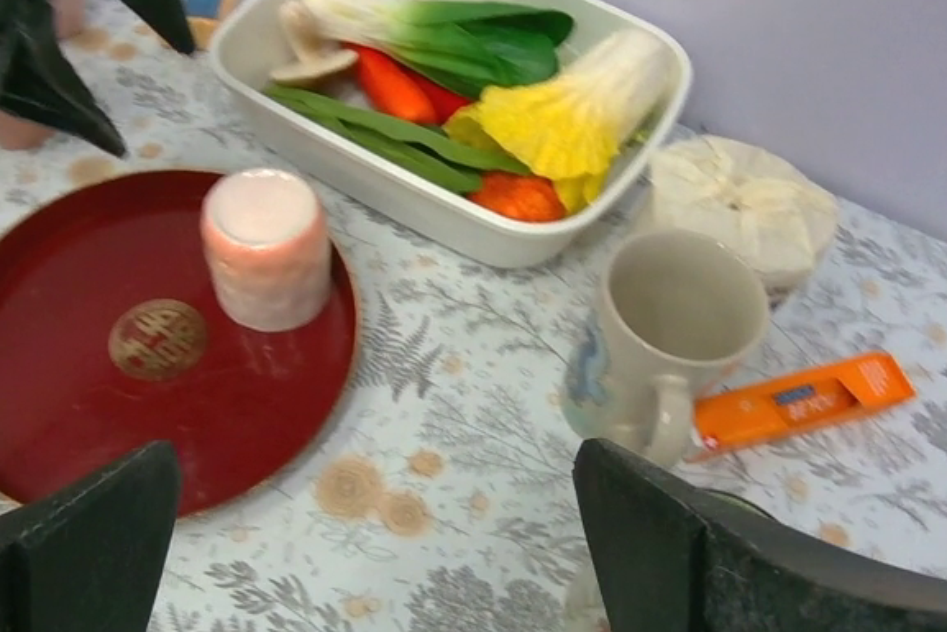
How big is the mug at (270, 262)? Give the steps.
Physical size ≈ 11.8 cm
Edge pixels: (249, 169), (287, 330)
Apparent size = √((287 − 249)² + (330 − 169)²) = 165 px
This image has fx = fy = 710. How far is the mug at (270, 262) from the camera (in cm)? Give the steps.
Distance = focal length × physical size ÷ apparent size = 710 × 11.8 ÷ 165 = 50.8 cm
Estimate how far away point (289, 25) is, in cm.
61.0
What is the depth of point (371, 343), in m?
0.53
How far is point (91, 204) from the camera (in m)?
0.58
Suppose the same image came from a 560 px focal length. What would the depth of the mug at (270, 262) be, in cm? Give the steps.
Distance = focal length × physical size ÷ apparent size = 560 × 11.8 ÷ 165 = 40.0 cm
